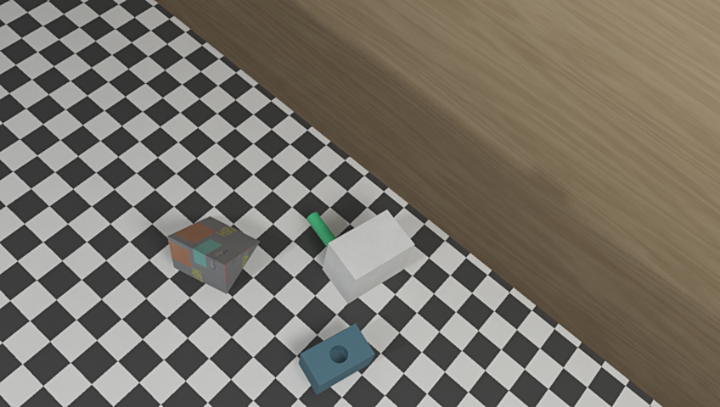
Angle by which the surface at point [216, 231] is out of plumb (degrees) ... 45 degrees
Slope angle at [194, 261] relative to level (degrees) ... 90 degrees
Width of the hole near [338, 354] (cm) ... 1.9 cm
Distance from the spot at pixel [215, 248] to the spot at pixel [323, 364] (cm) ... 16.4 cm
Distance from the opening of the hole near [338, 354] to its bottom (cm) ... 1.2 cm
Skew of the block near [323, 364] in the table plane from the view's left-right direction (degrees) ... 32 degrees
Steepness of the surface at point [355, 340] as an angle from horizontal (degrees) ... 0 degrees
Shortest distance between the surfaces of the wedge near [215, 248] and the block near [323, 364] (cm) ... 10.9 cm
